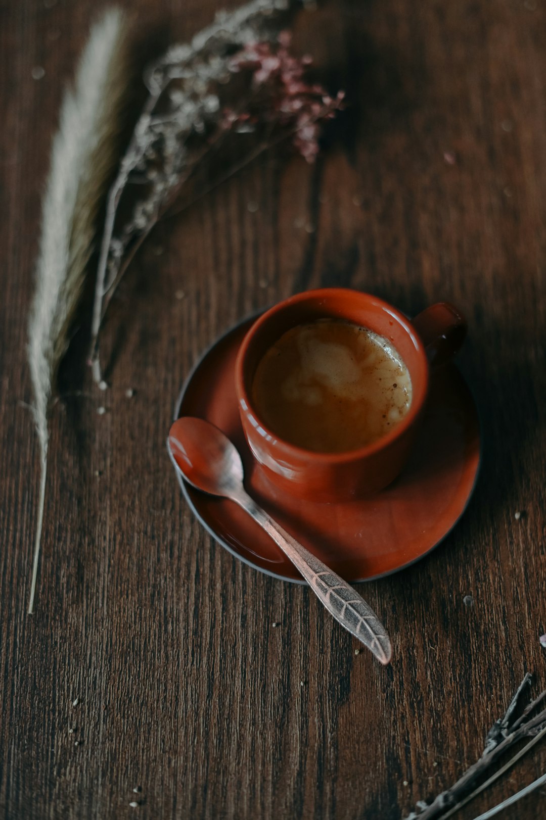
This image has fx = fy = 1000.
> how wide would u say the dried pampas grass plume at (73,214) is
2.3 cm
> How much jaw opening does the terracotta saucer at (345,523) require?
11.3 cm
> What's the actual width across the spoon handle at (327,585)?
1.1 cm
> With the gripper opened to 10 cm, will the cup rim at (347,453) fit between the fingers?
yes
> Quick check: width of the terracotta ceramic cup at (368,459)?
7.3 cm
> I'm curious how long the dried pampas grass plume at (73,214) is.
27.9 cm
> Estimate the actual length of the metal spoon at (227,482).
12.5 cm
